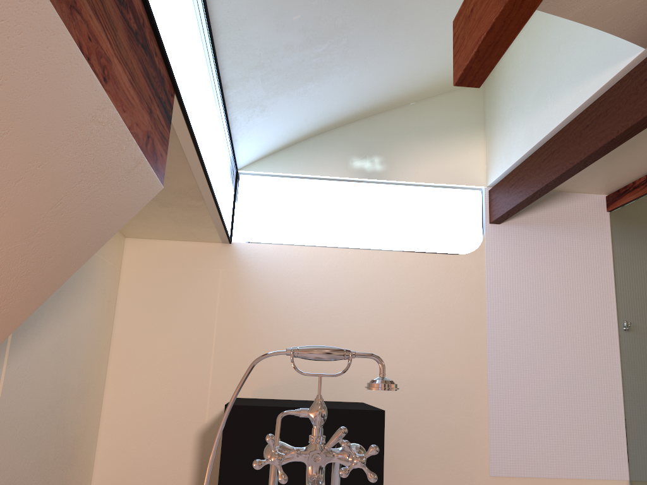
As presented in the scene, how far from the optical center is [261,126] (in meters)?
3.97

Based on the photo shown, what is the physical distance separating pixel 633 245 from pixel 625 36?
7.67 feet

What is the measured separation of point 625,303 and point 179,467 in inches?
141

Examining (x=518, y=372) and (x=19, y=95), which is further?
(x=518, y=372)

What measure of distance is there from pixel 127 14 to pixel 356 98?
303 centimetres

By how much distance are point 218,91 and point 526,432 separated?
3.28m

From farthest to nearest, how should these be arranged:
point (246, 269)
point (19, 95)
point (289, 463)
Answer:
point (246, 269), point (289, 463), point (19, 95)

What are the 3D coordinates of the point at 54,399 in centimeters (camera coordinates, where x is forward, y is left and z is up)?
(314, 151, -75)

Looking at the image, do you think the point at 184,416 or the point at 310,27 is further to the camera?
the point at 184,416

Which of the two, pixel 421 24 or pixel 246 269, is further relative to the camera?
pixel 246 269

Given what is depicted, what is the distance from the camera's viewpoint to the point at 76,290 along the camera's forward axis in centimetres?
334

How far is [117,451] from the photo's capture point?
3.98 meters

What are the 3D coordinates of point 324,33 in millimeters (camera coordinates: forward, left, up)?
(3217, -5, 1332)

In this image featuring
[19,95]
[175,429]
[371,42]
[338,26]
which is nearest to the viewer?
[19,95]

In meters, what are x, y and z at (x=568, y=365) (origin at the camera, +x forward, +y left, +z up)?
(4.36, -1.91, -0.79)

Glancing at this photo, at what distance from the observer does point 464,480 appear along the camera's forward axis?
414 centimetres

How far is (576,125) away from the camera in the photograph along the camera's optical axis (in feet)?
10.8

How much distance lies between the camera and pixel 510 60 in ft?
14.3

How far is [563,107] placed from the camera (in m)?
3.43

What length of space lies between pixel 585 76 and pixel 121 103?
9.14 ft

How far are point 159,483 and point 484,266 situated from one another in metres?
2.93

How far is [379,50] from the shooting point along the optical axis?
12.1ft

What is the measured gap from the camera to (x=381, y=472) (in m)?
3.03
